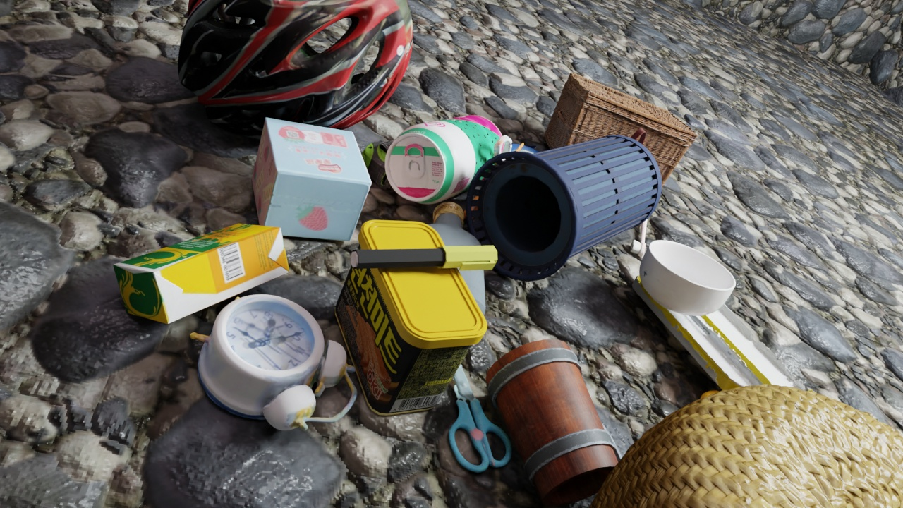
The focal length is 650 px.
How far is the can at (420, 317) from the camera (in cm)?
53.7
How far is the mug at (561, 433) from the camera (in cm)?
54.1
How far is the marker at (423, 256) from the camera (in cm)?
50.6
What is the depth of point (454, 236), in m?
0.644
